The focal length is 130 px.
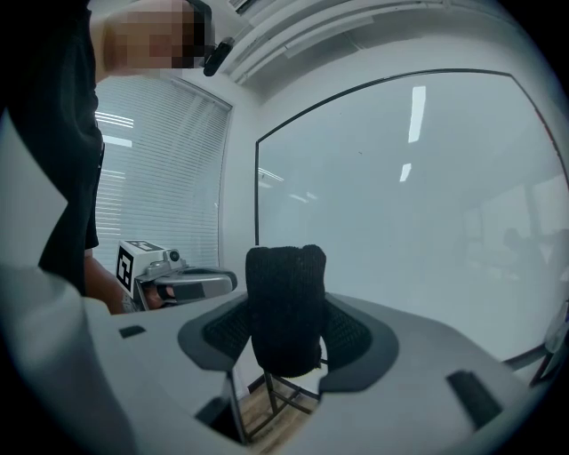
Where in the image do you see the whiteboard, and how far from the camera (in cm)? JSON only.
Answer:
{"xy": [401, 205], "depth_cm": 25.6}

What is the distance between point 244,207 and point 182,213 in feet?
1.308

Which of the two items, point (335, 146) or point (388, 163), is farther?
point (335, 146)

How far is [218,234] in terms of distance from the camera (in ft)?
2.534

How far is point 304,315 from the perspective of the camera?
75mm

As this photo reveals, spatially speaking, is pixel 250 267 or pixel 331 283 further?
pixel 331 283

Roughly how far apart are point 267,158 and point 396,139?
1.561 ft

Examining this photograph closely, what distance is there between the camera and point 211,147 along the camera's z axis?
2.520 feet

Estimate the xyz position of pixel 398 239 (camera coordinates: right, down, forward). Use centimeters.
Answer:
(26.0, 2.9, 25.8)

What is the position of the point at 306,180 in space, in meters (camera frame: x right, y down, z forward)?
(0.064, -0.150, 0.418)

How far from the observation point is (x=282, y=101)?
961 mm

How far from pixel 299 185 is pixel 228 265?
2.168 feet

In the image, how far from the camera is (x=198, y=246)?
0.684m

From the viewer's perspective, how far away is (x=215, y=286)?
0.147 meters

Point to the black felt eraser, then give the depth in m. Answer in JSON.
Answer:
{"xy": [285, 302], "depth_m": 0.078}

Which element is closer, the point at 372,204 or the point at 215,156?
the point at 372,204

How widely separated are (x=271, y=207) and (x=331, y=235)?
252mm

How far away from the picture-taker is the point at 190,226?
0.662 metres

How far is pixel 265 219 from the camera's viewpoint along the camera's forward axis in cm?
52.4
